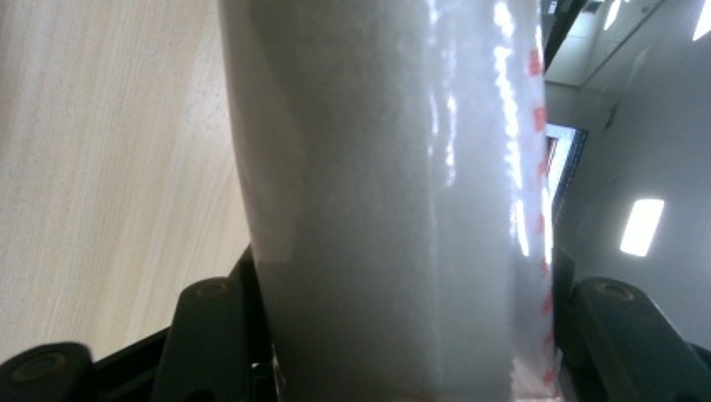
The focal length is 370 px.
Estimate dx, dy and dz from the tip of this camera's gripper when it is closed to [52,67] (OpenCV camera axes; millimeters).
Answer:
(-136, -63, 40)

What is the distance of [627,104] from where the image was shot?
3.325 metres

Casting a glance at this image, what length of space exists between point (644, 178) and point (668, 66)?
0.962 metres

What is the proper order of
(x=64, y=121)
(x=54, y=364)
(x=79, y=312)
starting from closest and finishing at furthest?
(x=54, y=364) → (x=64, y=121) → (x=79, y=312)

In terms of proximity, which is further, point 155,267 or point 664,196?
point 664,196

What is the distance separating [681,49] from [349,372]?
13.648 ft

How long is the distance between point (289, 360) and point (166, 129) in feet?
0.627

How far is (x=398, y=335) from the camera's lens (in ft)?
0.202

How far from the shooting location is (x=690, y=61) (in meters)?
2.903

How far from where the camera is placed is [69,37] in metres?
0.155

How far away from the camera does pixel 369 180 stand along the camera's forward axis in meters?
0.058

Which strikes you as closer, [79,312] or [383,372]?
[383,372]

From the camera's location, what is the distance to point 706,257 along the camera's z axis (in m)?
2.546

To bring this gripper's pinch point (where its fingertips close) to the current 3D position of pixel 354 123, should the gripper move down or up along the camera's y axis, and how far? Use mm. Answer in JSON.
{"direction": "up", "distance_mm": 18}

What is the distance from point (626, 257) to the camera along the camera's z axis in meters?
3.134

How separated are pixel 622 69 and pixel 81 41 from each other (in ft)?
14.047

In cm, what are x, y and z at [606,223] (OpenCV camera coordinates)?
(232.4, 21.1, 334.8)

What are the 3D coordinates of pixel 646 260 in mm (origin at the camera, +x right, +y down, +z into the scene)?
(2409, 494, 2987)

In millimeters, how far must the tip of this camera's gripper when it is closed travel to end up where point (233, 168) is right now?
208

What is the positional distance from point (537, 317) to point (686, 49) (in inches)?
161.73

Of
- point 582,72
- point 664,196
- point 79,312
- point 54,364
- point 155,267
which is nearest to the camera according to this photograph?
point 54,364

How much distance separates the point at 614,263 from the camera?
10.628ft

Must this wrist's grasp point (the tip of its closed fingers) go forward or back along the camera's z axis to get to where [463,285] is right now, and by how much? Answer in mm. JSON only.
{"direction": "back", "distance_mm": 51}

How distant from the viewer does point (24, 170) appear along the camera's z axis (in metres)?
0.155

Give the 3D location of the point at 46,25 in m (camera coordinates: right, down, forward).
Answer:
(-0.125, -0.071, 0.146)

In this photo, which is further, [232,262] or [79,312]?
[232,262]

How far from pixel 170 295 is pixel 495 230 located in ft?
0.873
